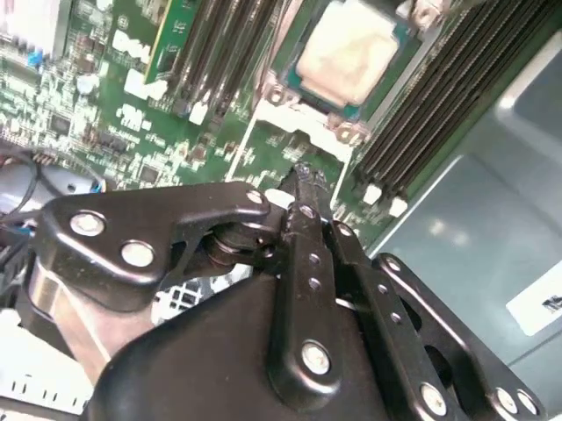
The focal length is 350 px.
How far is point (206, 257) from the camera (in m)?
0.11
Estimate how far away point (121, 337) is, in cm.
6.2
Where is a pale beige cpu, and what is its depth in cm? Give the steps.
Pixel: (347, 53)
Edges: (311, 31), (382, 73)
Span in the image = √((382 - 311)² + (73 - 31)²) = 82 px
Physical span ≈ 4.3 cm
Depth = focal length × physical span / span in the image = 350 × 4.3 / 82 = 18.4 cm
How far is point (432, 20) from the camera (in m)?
0.17
